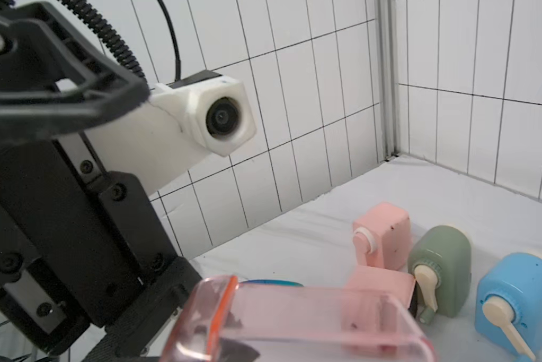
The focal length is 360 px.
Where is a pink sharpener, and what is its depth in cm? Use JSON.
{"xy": [382, 240], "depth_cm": 45.9}
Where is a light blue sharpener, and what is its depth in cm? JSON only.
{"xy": [516, 291], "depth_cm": 33.6}
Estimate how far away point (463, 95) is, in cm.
65.2
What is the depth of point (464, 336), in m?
0.399
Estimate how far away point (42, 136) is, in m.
0.083
